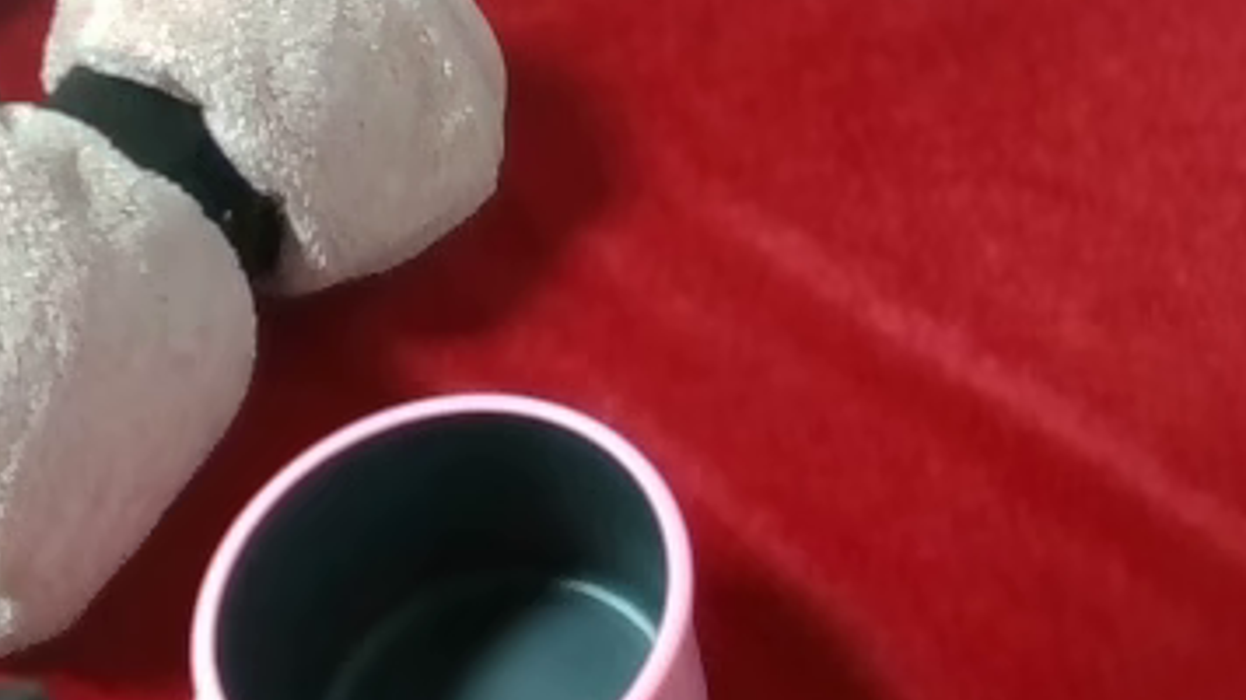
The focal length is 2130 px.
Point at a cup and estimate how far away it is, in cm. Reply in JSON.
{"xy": [442, 635], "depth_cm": 42.0}
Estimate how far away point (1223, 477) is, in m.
0.435
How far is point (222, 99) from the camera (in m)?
0.429
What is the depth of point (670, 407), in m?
0.454
